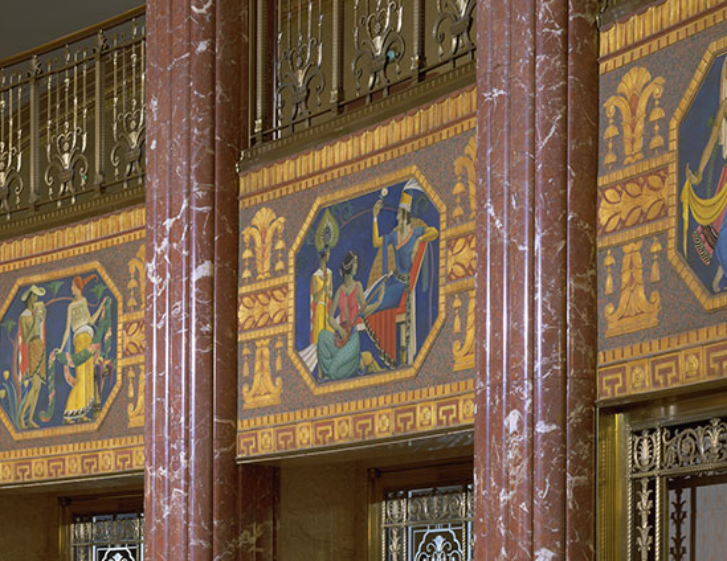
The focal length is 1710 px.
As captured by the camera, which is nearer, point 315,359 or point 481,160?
point 481,160

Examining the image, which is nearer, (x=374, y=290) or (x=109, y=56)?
(x=374, y=290)

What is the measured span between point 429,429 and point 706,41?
7.11 ft

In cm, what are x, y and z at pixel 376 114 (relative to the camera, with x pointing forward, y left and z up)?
(771, -6, 75)

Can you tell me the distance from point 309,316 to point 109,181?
2.84m

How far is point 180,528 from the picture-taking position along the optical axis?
843cm

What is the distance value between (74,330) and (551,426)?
14.0 ft

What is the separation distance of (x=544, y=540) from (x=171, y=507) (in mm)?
2816

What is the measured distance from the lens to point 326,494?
351 inches

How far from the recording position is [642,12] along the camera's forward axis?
6176 millimetres

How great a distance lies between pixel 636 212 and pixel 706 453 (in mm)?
888

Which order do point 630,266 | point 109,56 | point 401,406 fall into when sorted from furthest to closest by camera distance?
point 109,56 > point 401,406 > point 630,266

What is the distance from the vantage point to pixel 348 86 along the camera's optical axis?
38.1ft

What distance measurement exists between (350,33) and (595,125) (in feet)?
20.9

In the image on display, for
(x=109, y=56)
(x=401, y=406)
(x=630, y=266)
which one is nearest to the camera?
(x=630, y=266)

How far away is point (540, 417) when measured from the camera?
624 centimetres

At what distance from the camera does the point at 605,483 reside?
6.24 metres

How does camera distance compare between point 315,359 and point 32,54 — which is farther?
point 32,54

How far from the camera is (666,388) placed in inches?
231

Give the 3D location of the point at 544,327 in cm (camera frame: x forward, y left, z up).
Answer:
(628, -66, -17)

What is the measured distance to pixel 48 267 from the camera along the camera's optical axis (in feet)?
32.8

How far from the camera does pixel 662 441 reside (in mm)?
6119

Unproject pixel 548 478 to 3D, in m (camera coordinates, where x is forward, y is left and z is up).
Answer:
(6.21, -0.67, -0.71)
